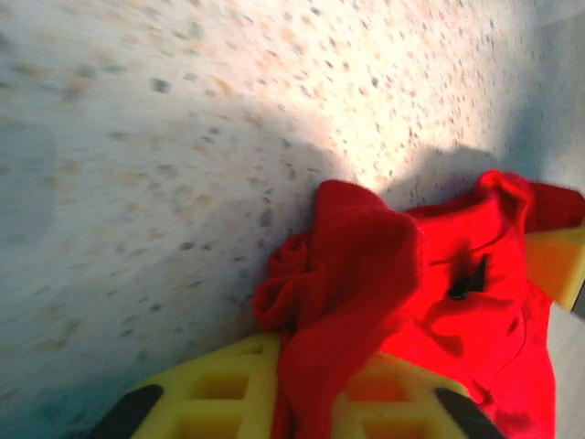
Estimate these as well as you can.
Comparing the spot at pixel (268,146) with the spot at pixel (400,371), the object at greater depth is the spot at pixel (268,146).
The range from the camera to the spot at pixel (187,269) is 7.7 cm.
The depth of the spot at pixel (133,135) is 6.8 cm.
